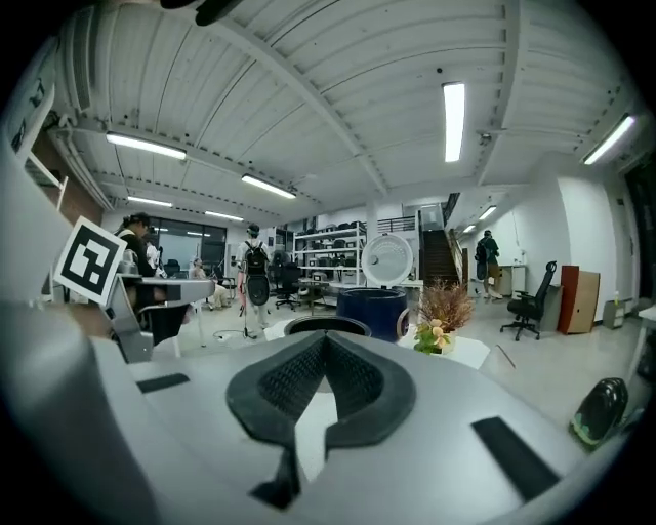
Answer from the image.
Ranking the spot at [260, 212] and the spot at [278, 188] by depth, the farther comes out as the spot at [260, 212].
Relative to the camera, the spot at [323, 205] is deeper than the spot at [351, 119] by 2.8 meters.
Between the spot at [250, 150] and the spot at [238, 133], the one that comes first in depth is the spot at [238, 133].
The real-world distance between the spot at [419, 163] and the spot at [351, 119] is approximately 1.5 meters.
The spot at [419, 163] has a depth from the camera of 2.3 meters.
